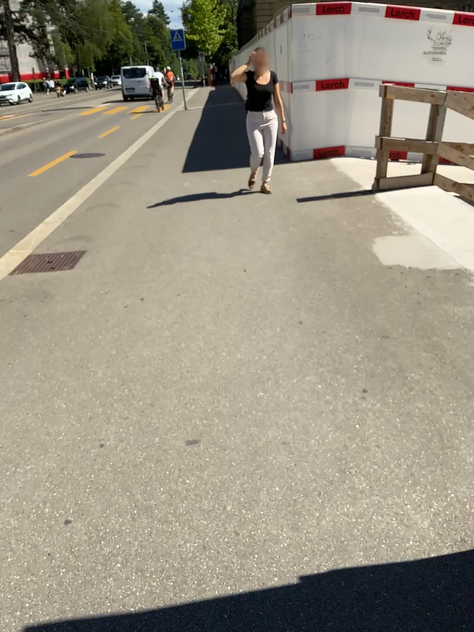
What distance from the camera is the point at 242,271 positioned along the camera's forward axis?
13.0 feet

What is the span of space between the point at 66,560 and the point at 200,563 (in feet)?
1.43

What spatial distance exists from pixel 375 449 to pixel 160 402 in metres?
1.00

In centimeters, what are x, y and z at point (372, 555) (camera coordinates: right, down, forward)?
(42, 75, 164)

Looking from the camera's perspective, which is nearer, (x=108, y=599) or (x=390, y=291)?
(x=108, y=599)

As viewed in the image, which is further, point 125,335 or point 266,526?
point 125,335

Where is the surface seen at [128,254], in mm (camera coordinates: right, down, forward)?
(-947, -517, 4555)

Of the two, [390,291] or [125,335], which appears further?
[390,291]

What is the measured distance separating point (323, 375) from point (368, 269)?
148 cm

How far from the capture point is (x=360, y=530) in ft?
5.66

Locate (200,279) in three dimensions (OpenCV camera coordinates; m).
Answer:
(-0.28, -0.26, 3.90)

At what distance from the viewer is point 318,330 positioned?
9.89 feet

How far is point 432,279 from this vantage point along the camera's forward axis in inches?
140

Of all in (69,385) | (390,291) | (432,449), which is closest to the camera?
(432,449)

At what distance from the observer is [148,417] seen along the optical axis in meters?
2.37

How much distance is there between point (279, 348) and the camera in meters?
2.87

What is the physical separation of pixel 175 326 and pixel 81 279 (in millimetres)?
1265

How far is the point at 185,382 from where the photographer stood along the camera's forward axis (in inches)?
103

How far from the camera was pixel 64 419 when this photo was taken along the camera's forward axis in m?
2.41

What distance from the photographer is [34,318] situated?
11.5 feet

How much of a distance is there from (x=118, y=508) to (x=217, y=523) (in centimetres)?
37

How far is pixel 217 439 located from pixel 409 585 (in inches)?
36.4

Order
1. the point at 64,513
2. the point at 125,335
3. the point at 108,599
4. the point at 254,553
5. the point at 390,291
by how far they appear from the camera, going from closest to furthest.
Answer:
the point at 108,599 → the point at 254,553 → the point at 64,513 → the point at 125,335 → the point at 390,291
